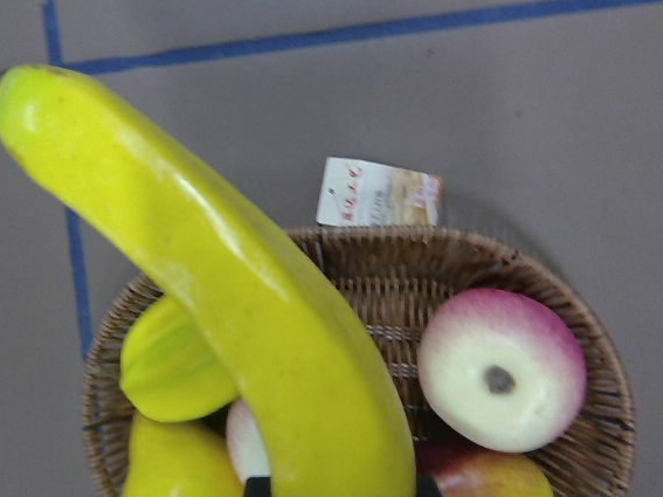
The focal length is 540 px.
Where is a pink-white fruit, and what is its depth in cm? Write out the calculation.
Location: (501, 359)
Opposite edges: (463, 435), (540, 304)
Size in pixels = √((540 - 463)² + (435 - 304)²) = 152 px
Real size ≈ 7.6 cm
Distance = focal length × real size / size in pixels = 540 × 7.6 / 152 = 27.0 cm
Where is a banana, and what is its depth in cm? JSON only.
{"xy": [301, 357], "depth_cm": 12.1}
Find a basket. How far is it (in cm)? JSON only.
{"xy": [394, 274], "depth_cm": 32.8}
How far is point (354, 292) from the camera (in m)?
0.34
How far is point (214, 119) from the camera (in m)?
0.35
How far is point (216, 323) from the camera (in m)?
0.12
